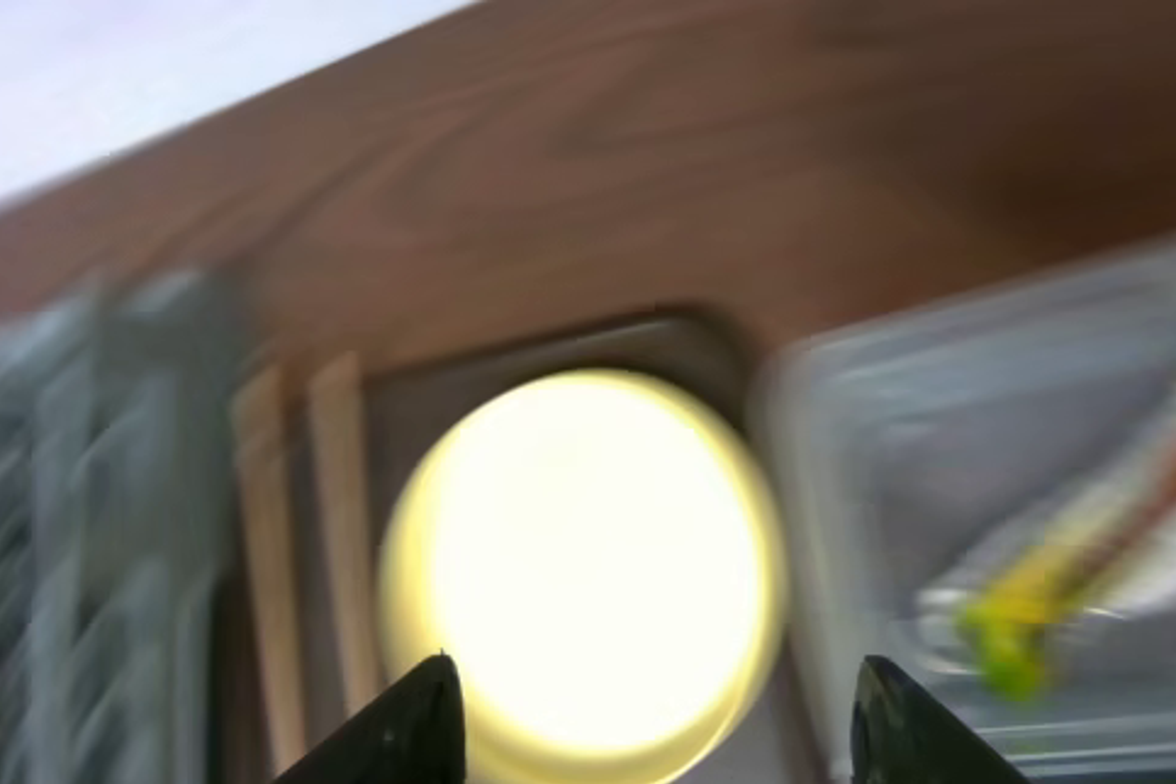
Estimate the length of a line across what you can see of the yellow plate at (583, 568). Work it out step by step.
Actual span ≈ 18.3 cm
Edge pixels: (463, 419), (708, 748)
Apparent span = sqrt((708 - 463)^2 + (748 - 419)^2) = 410 px
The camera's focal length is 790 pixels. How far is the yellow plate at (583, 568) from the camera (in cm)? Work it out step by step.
Distance from the camera = focal length * actual span / apparent span = 790 * 18.3 / 410 = 35.3 cm
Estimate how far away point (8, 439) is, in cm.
49.8
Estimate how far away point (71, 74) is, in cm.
44.9
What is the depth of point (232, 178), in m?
0.484
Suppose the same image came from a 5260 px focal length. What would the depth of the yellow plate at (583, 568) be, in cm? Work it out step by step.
Distance from the camera = focal length * actual span / apparent span = 5260 * 18.3 / 410 = 234.8 cm
